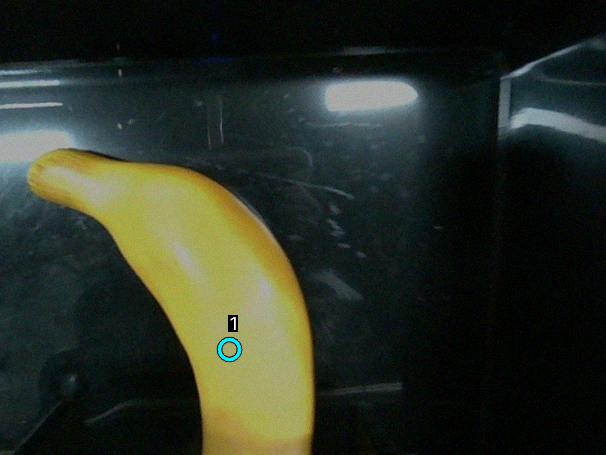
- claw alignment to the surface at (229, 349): Right: 0.6 cm, up: 4.1 cm
